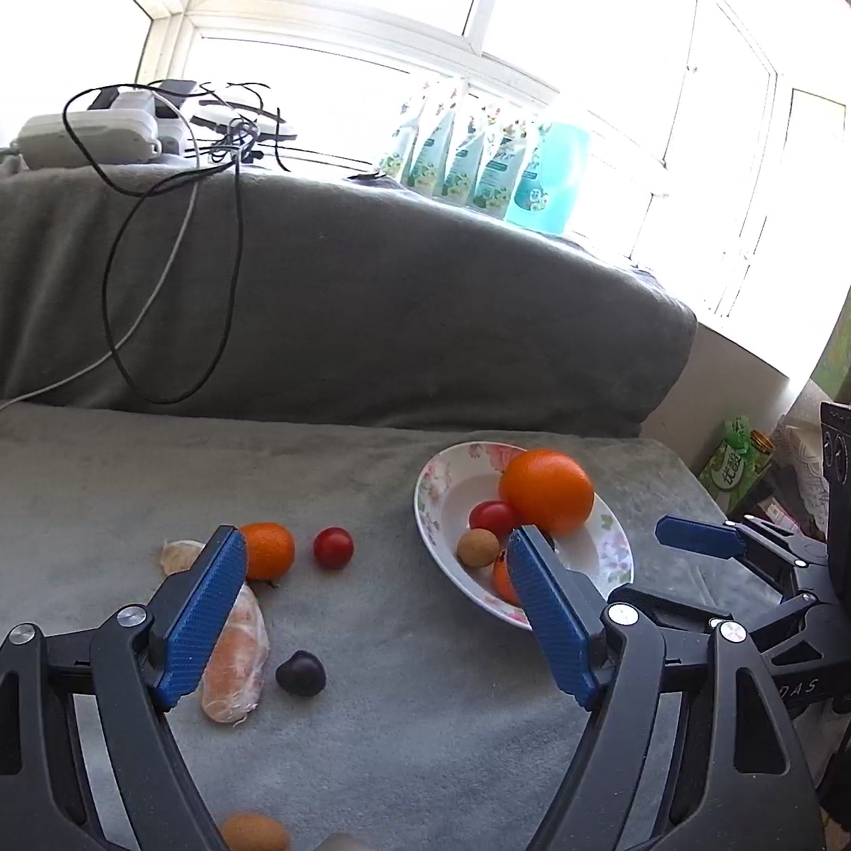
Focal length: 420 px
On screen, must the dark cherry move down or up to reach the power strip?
up
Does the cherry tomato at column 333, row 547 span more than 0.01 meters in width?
Yep
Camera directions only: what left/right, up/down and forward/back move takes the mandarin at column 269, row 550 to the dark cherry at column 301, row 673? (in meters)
0.023 to the right, 0.051 down, 0.044 back
